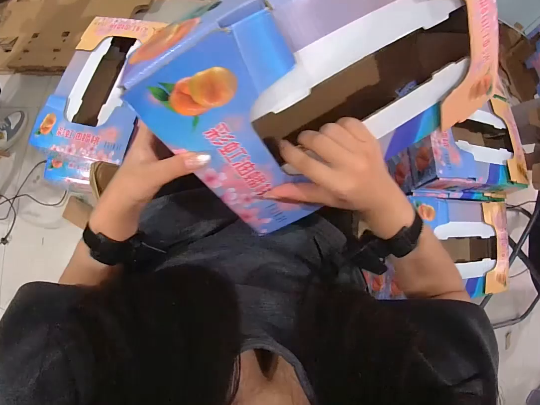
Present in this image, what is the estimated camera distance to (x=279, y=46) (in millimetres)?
201

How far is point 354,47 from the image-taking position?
23.1 cm

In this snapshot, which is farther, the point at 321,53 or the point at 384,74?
the point at 384,74

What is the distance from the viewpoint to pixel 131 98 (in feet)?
0.658

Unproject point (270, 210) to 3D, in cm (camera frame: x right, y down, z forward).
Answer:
(0.1, 0.9, 35.1)

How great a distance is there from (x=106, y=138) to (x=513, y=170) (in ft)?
3.183

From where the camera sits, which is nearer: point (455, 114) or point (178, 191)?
point (455, 114)

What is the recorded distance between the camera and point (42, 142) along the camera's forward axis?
516mm

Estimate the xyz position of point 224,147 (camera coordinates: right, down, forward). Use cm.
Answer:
(-3.9, -4.9, 26.3)

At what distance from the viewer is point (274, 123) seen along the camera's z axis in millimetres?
370

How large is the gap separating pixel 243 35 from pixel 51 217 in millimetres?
932

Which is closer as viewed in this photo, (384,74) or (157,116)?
(157,116)

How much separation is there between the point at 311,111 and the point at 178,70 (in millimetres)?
213

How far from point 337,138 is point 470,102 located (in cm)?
21.4

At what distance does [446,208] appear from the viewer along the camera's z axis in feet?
2.126

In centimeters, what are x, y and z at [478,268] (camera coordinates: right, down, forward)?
(54.1, 18.1, 63.6)

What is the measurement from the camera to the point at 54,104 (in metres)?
0.532

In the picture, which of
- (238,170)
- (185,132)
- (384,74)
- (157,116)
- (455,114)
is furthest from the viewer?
(384,74)

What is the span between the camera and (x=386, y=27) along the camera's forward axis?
224mm

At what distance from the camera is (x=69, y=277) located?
301mm

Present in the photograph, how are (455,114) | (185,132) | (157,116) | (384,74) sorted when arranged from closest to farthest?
(157,116), (185,132), (455,114), (384,74)

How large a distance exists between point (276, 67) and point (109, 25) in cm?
66.0

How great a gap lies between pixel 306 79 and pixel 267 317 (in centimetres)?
20.1
